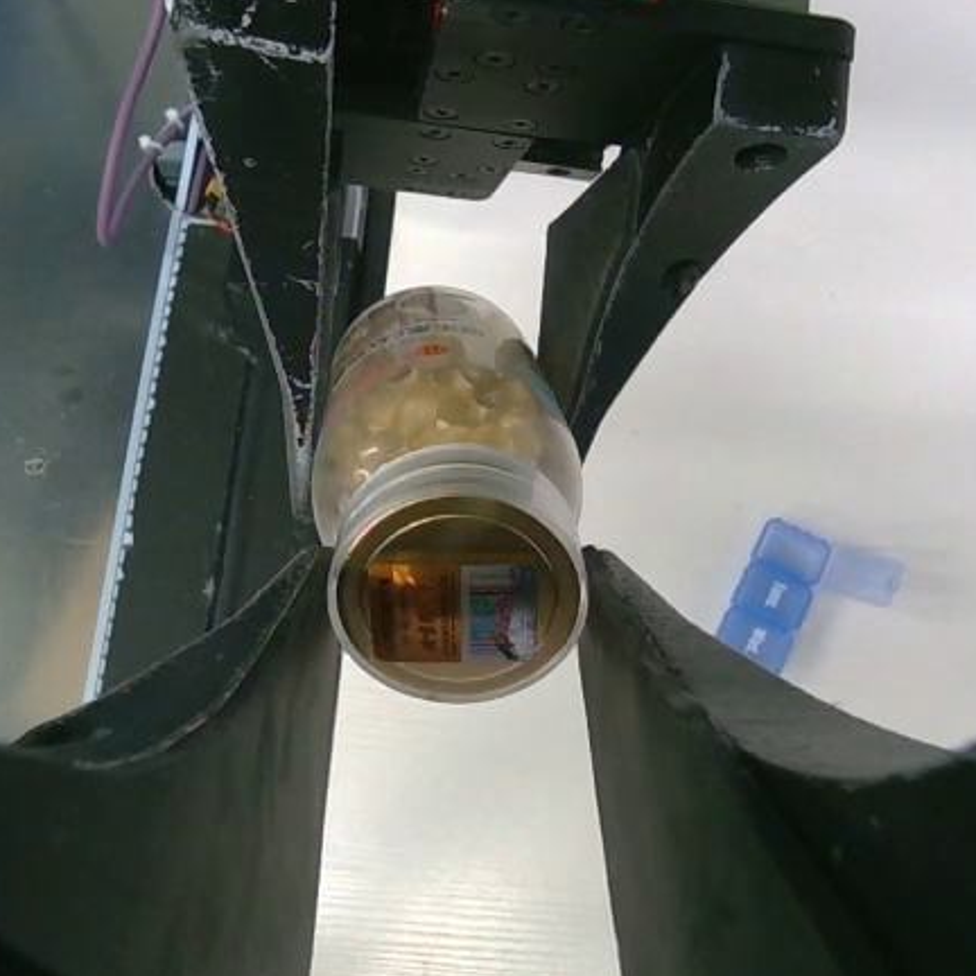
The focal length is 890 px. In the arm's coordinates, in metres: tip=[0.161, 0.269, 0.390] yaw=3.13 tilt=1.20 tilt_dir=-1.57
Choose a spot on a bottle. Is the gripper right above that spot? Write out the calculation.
Bottle: at (446, 462)
Going straight down, the gripper lands at: (461, 568)
Gap right in the image ~ -0.002 m
Gap up in the image ~ 0.016 m
Image right, in the arm's axes = (cos(yaw), sin(yaw)) = (cos(3.13), sin(3.13)) = (-1.000, 0.012)
Image up, in the arm's axes = (-sin(yaw), cos(yaw)) = (-0.012, -1.000)
Move = gap right * image right + gap up * image up = -0.002 * (-1.000, 0.012) + 0.016 * (-0.012, -1.000) = (0.002, -0.016) m
Target = tip + move = (0.161, 0.269) + (0.002, -0.016) = (0.163, 0.253) m
Length of the move = sqrt(0.002**2 + (-0.016)**2) = 0.016 m
Lined up (within 0.02 m)? 0.016 < 0.02, so yes
